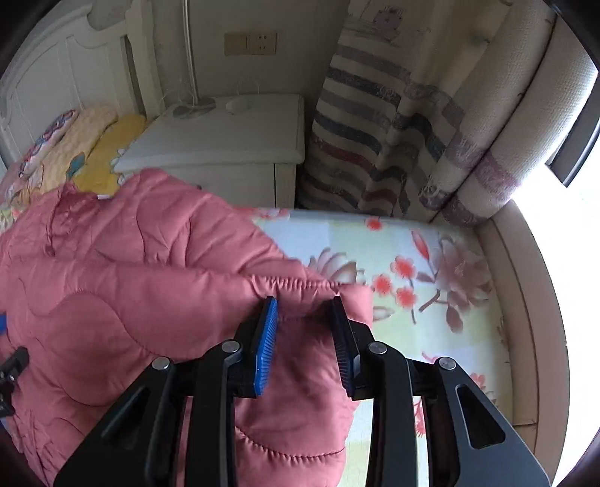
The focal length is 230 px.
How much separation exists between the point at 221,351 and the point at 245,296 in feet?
0.125

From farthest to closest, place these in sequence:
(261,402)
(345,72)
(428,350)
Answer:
(345,72) → (428,350) → (261,402)

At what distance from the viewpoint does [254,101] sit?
62.4cm

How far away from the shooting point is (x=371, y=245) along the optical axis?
0.620ft

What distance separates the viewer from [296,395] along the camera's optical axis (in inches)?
3.24

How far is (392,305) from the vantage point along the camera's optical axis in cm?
16.2

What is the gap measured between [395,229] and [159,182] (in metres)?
0.218

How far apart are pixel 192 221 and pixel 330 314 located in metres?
0.114

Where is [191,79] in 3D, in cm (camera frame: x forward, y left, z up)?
(55.4, 36.5, 55.9)

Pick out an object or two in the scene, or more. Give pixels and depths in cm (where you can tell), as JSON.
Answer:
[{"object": "jacket", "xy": [131, 281], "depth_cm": 10.4}, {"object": "white nightstand", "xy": [225, 142], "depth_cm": 49.2}, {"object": "striped curtain", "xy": [375, 150]}]

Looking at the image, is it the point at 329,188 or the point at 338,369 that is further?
the point at 329,188

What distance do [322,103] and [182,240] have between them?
19.47 inches

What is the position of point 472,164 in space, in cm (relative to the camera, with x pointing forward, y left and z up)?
(16.0, -15.7, 7.7)

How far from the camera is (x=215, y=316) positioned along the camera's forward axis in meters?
0.100

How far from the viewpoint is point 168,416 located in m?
0.048

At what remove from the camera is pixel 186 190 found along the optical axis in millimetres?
169

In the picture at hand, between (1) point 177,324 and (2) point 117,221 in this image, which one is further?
(2) point 117,221

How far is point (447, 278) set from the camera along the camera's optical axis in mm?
177
